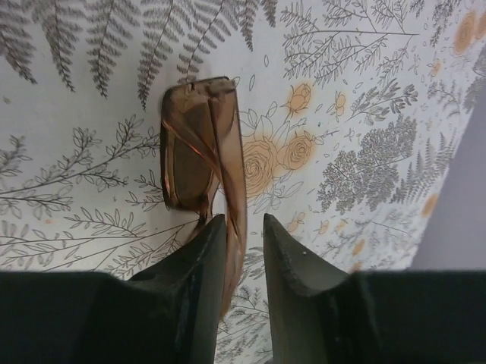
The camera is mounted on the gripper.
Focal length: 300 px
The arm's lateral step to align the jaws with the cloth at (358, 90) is 9.1 cm to the right.
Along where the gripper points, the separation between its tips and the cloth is 12.6 cm.
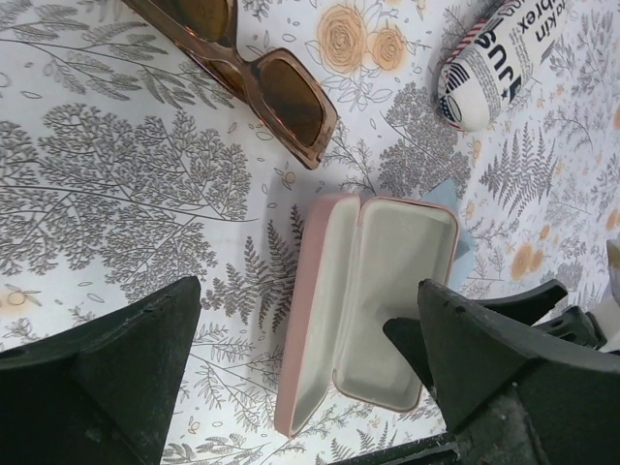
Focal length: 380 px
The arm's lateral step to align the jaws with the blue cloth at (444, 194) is 12.0 cm to the right.
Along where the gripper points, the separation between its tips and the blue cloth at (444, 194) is 16.8 cm.
